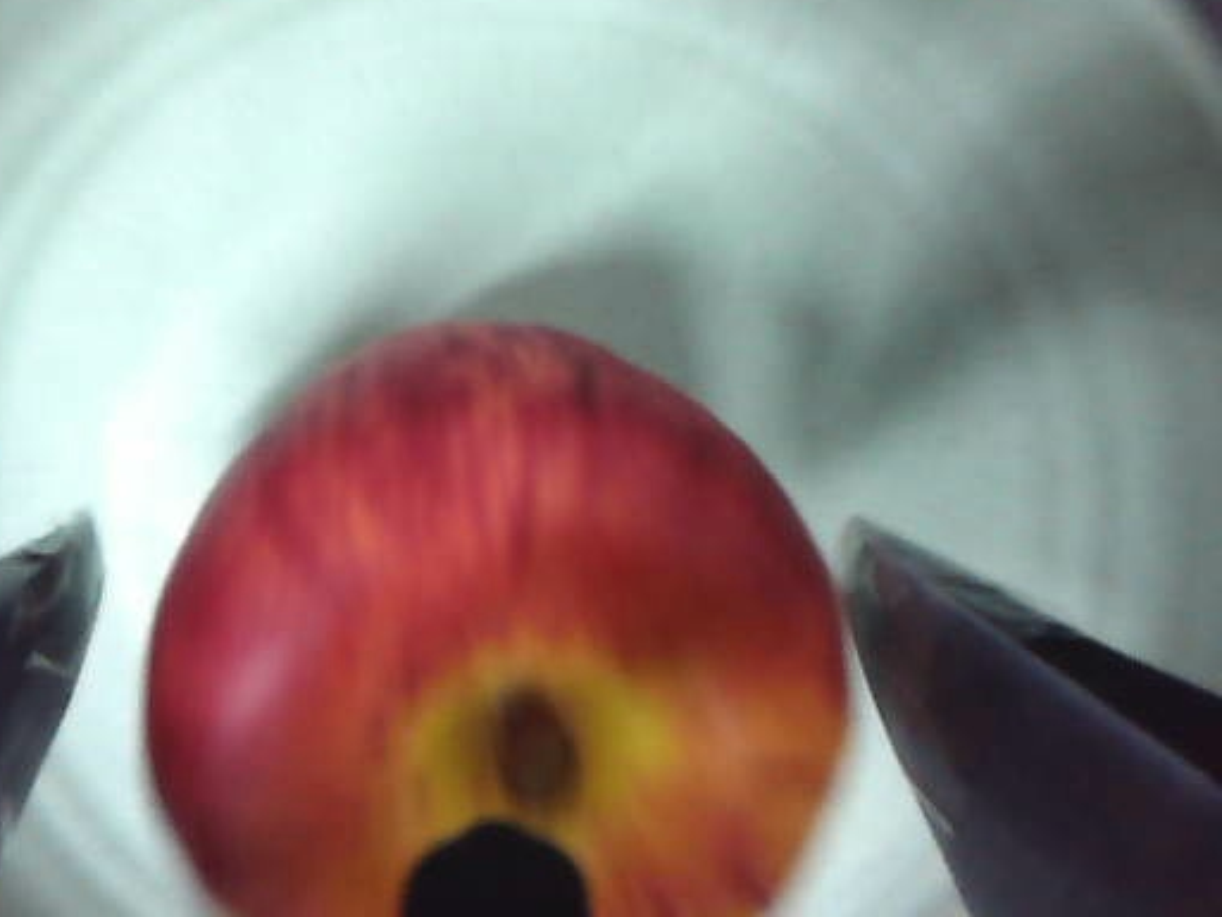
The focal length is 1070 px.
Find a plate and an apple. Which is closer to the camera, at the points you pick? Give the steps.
Plate: pixel (415, 86), depth ~ 14.4 cm
Apple: pixel (496, 618), depth ~ 8.4 cm
Compare the depths: 8.4 < 14.4
Closer to the camera: apple
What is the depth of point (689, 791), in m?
0.086
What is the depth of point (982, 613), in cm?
10.7
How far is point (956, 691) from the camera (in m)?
0.109
